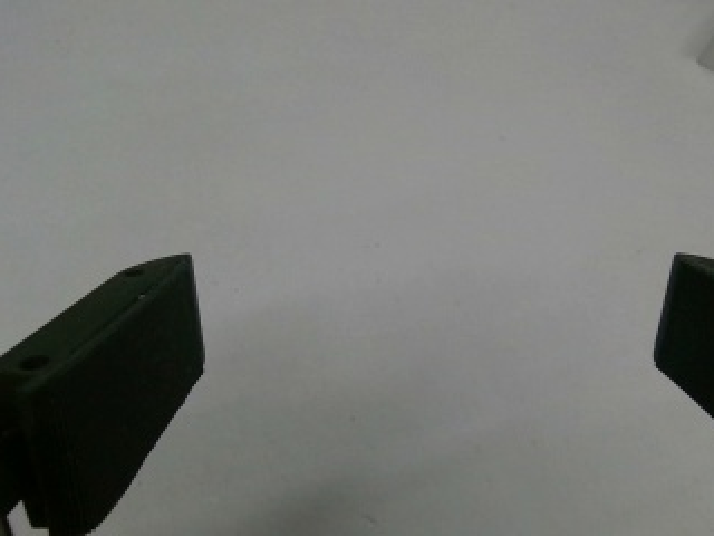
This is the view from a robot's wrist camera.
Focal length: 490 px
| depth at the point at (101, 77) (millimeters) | 228 |
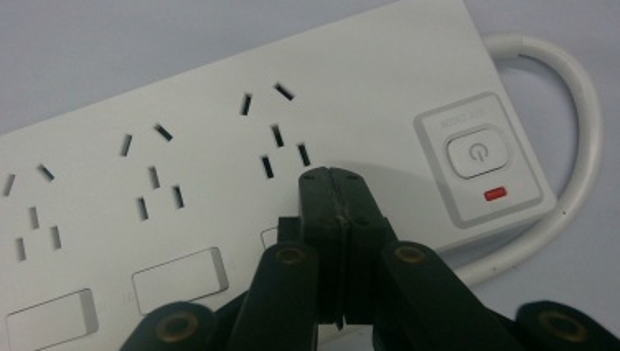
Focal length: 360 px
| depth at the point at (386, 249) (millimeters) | 72 |
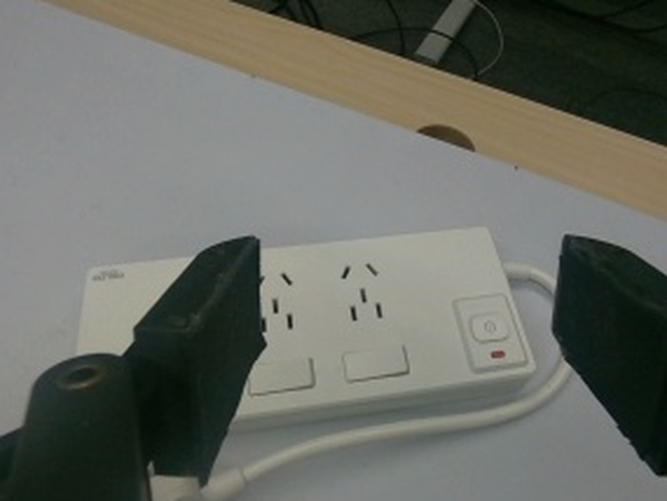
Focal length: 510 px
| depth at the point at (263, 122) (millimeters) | 351 |
